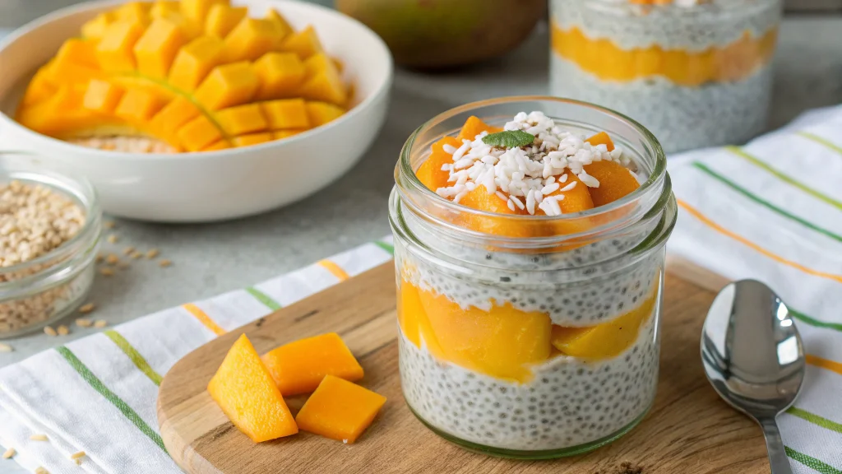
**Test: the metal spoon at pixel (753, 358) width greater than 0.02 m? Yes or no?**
Yes

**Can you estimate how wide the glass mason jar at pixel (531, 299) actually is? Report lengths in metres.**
0.075 m

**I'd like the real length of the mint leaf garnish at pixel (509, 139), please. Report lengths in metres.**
0.015 m

